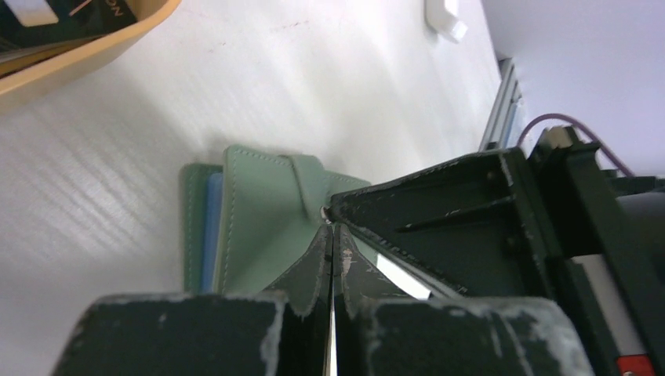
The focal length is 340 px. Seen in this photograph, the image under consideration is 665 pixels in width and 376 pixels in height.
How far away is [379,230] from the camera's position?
152 mm

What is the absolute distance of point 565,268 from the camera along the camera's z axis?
4.24 inches

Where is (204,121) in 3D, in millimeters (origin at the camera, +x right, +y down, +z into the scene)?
(-56, -28, 142)

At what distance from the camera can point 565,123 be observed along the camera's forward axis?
590 millimetres

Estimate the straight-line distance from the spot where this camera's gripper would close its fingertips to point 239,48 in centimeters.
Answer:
9.5

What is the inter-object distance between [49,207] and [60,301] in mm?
29

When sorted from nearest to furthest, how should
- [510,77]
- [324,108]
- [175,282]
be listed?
[175,282]
[324,108]
[510,77]

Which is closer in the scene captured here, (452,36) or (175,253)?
(175,253)

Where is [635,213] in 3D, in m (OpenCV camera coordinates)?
(0.104, 0.009, 0.117)

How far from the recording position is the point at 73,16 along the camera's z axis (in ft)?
0.296

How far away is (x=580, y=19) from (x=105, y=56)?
0.603 meters

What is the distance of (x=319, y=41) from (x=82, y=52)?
14.4 centimetres

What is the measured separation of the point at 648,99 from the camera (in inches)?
20.19

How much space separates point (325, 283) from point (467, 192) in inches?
3.65

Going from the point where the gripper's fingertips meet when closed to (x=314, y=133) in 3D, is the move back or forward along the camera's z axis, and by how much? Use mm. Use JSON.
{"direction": "forward", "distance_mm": 43}

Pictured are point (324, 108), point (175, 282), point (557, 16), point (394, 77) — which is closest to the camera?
point (175, 282)

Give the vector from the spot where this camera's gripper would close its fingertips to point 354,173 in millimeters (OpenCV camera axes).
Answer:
(13, -29, 70)

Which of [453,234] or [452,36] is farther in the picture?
[452,36]

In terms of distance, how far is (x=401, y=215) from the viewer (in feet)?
0.501

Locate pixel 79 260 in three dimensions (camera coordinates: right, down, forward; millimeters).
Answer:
(-83, 23, 107)

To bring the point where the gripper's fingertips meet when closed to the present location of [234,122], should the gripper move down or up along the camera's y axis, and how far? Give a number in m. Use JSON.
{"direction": "up", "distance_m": 0.049}

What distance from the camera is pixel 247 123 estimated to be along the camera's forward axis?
15.8 cm

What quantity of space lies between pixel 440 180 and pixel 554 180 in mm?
43

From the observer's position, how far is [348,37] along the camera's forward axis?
221 millimetres

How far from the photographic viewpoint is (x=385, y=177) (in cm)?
24.7

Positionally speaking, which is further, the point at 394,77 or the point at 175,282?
the point at 394,77

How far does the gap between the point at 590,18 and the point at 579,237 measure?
51.9 cm
